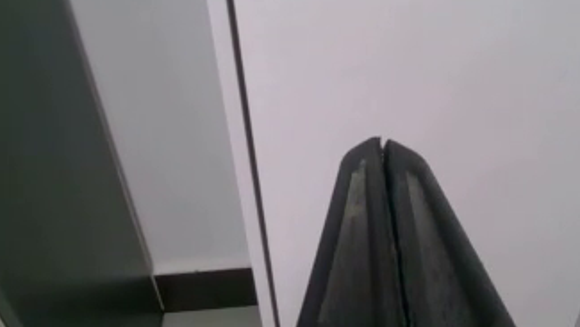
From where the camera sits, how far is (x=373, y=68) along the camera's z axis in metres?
0.380

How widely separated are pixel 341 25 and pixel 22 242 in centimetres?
36.4

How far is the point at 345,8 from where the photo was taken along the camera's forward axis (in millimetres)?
355

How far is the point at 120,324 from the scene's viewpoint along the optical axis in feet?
2.522

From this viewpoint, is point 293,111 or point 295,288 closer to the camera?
point 293,111

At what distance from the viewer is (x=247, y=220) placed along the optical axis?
45.5 cm

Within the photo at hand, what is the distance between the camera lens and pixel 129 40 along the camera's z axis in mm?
705

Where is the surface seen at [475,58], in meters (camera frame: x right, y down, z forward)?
(0.122, -0.069, 0.376)

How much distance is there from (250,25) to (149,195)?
527mm

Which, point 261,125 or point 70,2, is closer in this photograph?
point 261,125

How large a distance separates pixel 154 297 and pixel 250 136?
1.911ft

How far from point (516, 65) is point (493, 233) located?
0.504 ft

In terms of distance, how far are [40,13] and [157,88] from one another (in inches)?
6.64

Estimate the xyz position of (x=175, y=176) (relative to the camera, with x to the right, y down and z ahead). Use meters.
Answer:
(-0.156, 0.018, 0.825)

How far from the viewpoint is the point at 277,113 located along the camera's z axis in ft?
1.310

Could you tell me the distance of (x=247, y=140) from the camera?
16.21 inches

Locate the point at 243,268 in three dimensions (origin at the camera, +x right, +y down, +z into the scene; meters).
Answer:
(-0.070, 0.165, 0.916)

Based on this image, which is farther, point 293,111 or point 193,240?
point 193,240

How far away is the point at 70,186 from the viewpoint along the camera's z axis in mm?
652

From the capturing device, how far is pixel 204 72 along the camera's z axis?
2.384 ft

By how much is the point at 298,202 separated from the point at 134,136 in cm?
40.1

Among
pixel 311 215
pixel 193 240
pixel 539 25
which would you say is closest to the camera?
pixel 539 25

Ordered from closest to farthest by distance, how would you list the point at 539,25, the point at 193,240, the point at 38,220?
the point at 539,25 → the point at 38,220 → the point at 193,240
